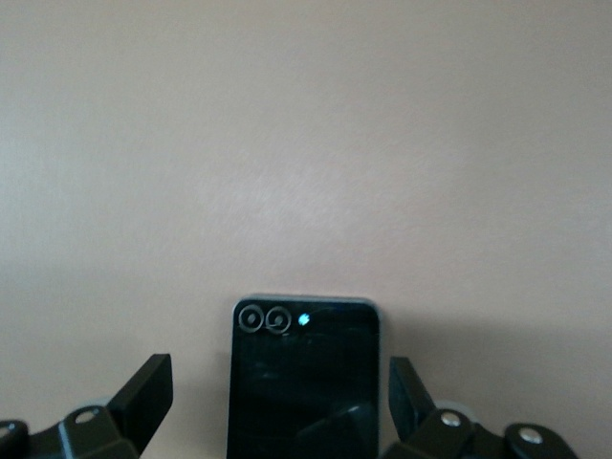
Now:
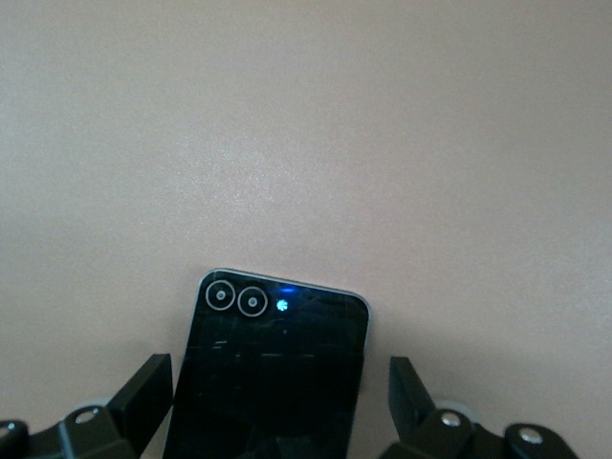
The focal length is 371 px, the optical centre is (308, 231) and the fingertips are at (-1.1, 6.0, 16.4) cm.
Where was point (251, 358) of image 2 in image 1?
[285, 367]
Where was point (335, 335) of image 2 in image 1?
[351, 339]
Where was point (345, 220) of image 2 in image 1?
[350, 235]
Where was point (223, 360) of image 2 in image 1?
[263, 371]
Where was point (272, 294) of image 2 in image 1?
[293, 311]
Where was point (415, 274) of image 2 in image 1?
[418, 273]
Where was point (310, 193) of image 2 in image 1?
[315, 217]
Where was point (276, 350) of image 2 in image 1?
[304, 357]
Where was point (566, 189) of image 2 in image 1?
[550, 174]
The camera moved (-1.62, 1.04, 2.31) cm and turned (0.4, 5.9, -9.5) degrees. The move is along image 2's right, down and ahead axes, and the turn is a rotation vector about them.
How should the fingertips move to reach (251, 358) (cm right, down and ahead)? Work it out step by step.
In image 1: (285, 367)
Lens distortion: small
Without the rotation = (285, 367) rotated by (-0.4, -5.9, 9.5) degrees = (223, 363)
Shift in x = 223 - 251 = -28 px
Pixels from centre = 223 - 308 = -85 px
Depth = (focal length · move right - pixels from centre · move ahead) / shift = (371 · (-1.62) - (-85) · 2.31) / (-28) = (-601.02 - (-196.35)) / (-28) = -404.67 / (-28) = 14.5 cm
Right of the camera = (x - centre x) · depth / focal length = (251 - 308) · 14.5 / 371 = -2.2 cm
Down from the camera = (y - centre y) · depth / focal length = (358 - 231) · 14.5 / 371 = 5.0 cm
From the fingertips = (right, down, depth) - fingertips = (-2.2, 5.0, 14.5) - (-1.1, 6.0, 16.4) = (-1.1, -1.0, -1.9) cm
Between the fingers? maybe
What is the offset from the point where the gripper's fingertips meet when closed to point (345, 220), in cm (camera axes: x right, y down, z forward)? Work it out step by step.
In image 1: (350, 235)
Lens distortion: small
Without the rotation = (350, 235) rotated by (-0.4, -5.9, 9.5) degrees = (310, 241)
Shift in x = 310 - 345 = -35 px
Pixels from centre = 310 - 308 = 2 px
Depth = (focal length · move right - pixels from centre · move ahead) / shift = (371 · (-1.62) - 2 · 2.31) / (-35) = (-601.02 - 4.62) / (-35) = -605.64 / (-35) = 17.3 cm
Right of the camera = (x - centre x) · depth / focal length = (345 - 308) · 17.3 / 371 = 1.7 cm
Down from the camera = (y - centre y) · depth / focal length = (220 - 231) · 17.3 / 371 = -0.5 cm
From the fingertips = (right, down, depth) - fingertips = (1.7, -0.5, 17.3) - (-1.1, 6.0, 16.4) = (2.8, -6.5, 0.9) cm
Between the fingers? no
